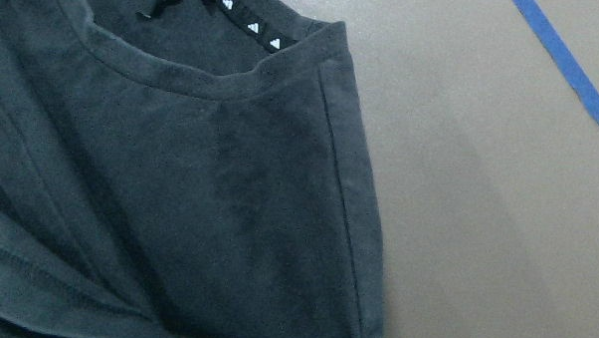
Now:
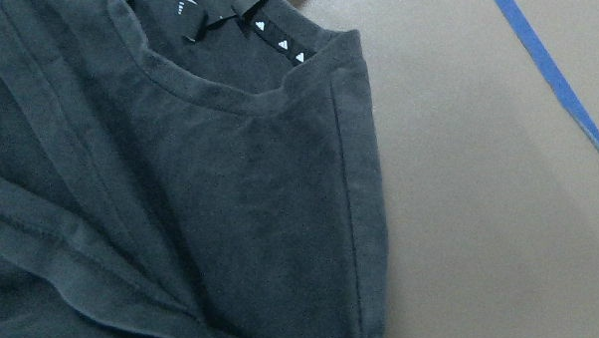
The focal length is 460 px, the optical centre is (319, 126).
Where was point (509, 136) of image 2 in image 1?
[529, 149]
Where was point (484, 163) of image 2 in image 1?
[500, 180]
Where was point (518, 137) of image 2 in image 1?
[540, 150]
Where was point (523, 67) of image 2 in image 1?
[544, 70]
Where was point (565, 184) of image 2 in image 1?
[595, 207]
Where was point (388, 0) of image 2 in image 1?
out of view
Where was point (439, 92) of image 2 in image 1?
[447, 98]
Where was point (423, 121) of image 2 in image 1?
[429, 131]
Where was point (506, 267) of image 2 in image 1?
[528, 305]
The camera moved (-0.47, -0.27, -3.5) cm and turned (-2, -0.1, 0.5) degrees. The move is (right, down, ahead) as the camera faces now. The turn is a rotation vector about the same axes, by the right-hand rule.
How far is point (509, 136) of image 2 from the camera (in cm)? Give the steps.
Match in image 1: (529, 149)
Lens distortion: small
Without the rotation = (529, 149) rotated by (2, 0.1, -0.5) degrees = (530, 131)
Shift in x = 530 - 509 = 21 px
Pixels from centre = 530 - 319 = 211 px
Depth = (focal length * move right - pixels from centre * move ahead) / shift = (460 * (-0.47) - 211 * (-3.5)) / 21 = (-216.2 - (-738.5)) / 21 = 522.3 / 21 = 24.9 cm
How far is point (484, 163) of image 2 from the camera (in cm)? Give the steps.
Match in image 1: (500, 180)
Lens distortion: small
Without the rotation = (500, 180) rotated by (2, 0.1, -0.5) degrees = (501, 162)
Shift in x = 501 - 484 = 17 px
Pixels from centre = 501 - 319 = 182 px
Depth = (focal length * move right - pixels from centre * move ahead) / shift = (460 * (-0.47) - 182 * (-3.5)) / 17 = (-216.2 - (-637)) / 17 = 420.8 / 17 = 24.8 cm
